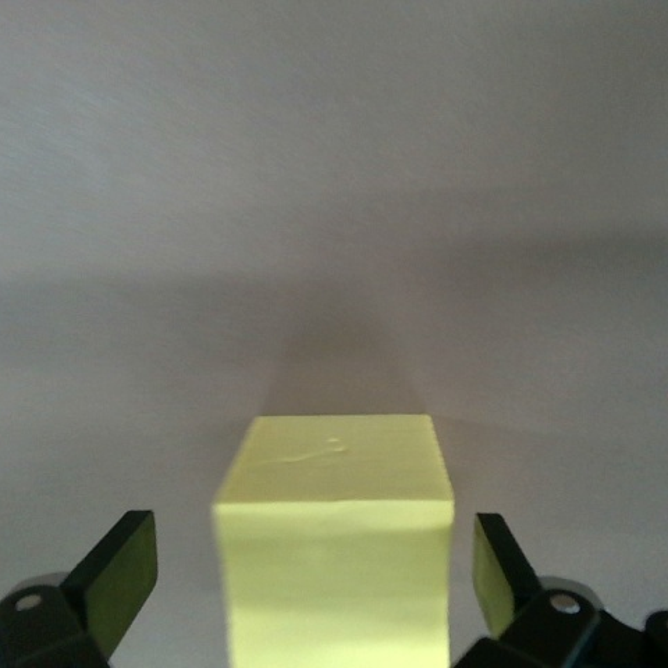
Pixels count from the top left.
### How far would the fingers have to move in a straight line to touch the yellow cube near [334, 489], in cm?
Distance is 3.7 centimetres.

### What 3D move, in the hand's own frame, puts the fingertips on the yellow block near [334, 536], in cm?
Travel 0.7 centimetres to the right, 1.7 centimetres up and 3.0 centimetres back.

